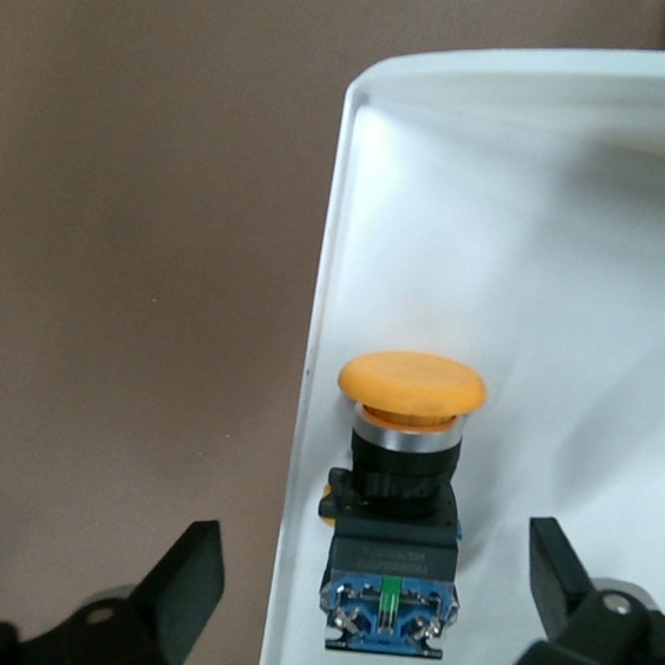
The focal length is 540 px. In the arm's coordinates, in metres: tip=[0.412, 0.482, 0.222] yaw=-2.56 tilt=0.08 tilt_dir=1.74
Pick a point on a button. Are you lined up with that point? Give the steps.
Button: pixel (395, 485)
Where the gripper would land: (375, 529)
Gap right in the image ≈ 0.008 m
Gap up in the image ≈ 0.025 m
Image right, in the arm's axes = (cos(yaw), sin(yaw)) = (cos(-2.56), sin(-2.56)) = (-0.836, -0.549)
Image up, in the arm's axes = (-sin(yaw), cos(yaw)) = (0.549, -0.836)
Move = gap right × image right + gap up × image up = 0.008 × (-0.836, -0.549) + 0.025 × (0.549, -0.836) = (0.007, -0.025) m
New position = tip + move = (0.412, 0.482) + (0.007, -0.025) = (0.419, 0.457) m
Distance to move = √(0.007² + (-0.025)²) = 0.026 m
Lined up (within 0.02 m)? 0.026 ≥ 0.02, so no
